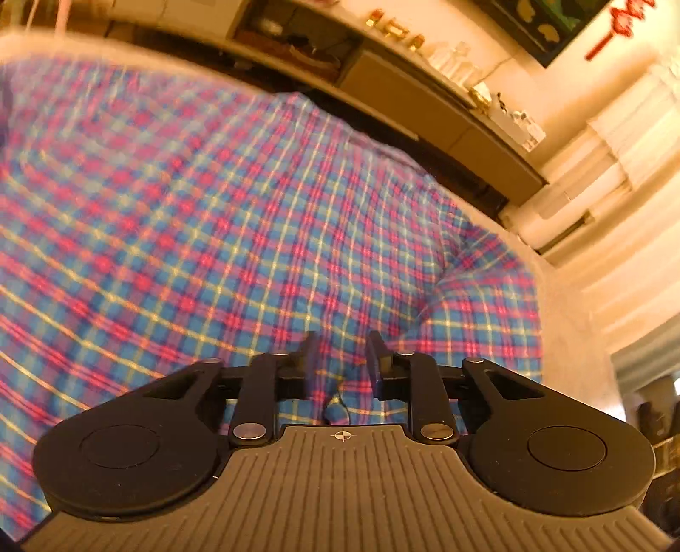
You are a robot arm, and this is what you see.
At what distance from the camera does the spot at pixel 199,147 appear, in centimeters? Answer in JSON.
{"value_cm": 20.2}
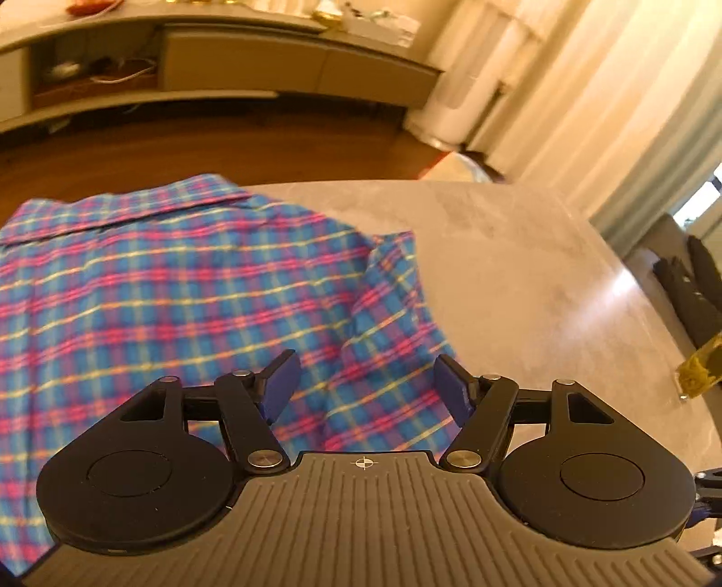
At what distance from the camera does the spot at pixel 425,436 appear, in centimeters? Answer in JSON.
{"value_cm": 15.5}
